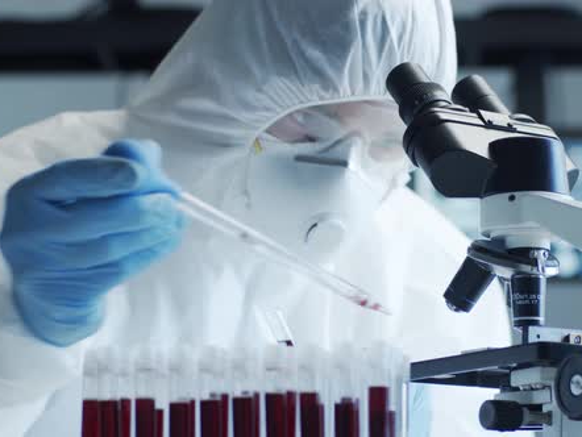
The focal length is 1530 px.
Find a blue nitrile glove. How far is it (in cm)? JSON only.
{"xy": [86, 234], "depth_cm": 89.7}
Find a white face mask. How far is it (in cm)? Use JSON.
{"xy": [317, 192], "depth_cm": 113.7}
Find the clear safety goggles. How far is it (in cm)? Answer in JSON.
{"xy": [345, 125], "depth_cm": 114.2}
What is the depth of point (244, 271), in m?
1.206
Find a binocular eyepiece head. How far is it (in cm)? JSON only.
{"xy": [435, 95], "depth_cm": 90.9}
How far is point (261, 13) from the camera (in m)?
1.099
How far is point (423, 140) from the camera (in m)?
0.881
